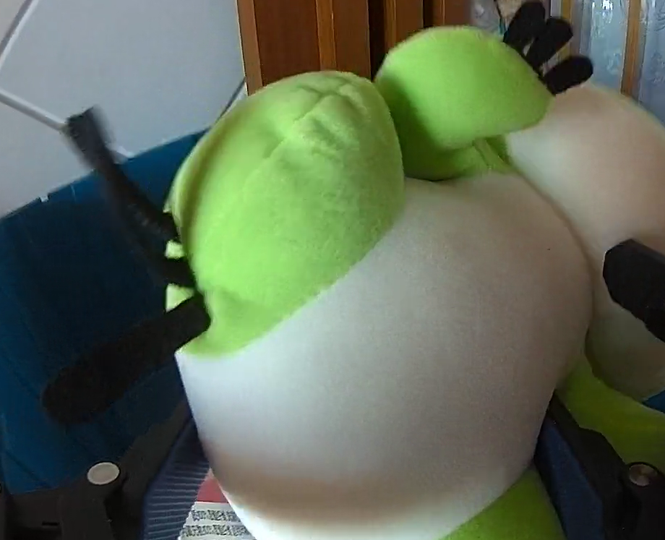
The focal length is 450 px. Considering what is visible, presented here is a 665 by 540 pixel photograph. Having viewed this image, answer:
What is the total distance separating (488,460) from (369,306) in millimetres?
40

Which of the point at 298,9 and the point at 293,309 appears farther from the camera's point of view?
the point at 298,9

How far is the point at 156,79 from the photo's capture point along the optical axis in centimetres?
64.7

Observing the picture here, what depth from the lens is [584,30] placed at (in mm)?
972

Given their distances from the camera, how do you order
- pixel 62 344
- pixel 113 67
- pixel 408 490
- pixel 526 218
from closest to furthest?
pixel 408 490 → pixel 526 218 → pixel 62 344 → pixel 113 67

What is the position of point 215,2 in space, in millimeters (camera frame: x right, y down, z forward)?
(-208, -451, 640)

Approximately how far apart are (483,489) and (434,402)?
2.3cm

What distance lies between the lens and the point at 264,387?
3.25 inches

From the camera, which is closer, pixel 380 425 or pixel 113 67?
pixel 380 425

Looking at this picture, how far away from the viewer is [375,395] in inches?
3.08

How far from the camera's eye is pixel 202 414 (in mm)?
90

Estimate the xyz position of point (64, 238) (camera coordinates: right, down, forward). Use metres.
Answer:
(-0.308, -0.034, 0.443)

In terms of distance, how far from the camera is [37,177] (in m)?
0.59

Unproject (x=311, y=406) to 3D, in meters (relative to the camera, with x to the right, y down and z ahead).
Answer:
(-0.004, 0.025, 0.079)

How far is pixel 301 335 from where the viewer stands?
0.08 m

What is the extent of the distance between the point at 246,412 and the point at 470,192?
2.72 inches

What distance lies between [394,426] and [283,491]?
26mm

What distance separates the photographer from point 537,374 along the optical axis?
87 mm

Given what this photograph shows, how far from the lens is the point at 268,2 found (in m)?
0.60

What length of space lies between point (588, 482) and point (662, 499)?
15mm

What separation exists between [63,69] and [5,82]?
0.10 m

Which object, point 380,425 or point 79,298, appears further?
point 79,298

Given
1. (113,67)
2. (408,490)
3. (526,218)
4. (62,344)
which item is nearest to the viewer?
(408,490)
